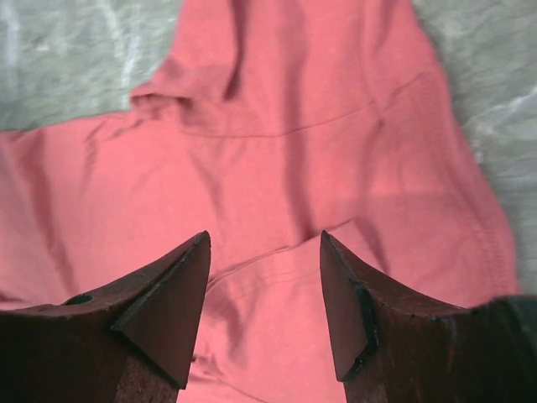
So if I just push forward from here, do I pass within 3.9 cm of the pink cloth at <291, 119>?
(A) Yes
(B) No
A
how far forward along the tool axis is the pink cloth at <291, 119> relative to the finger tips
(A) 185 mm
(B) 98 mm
B
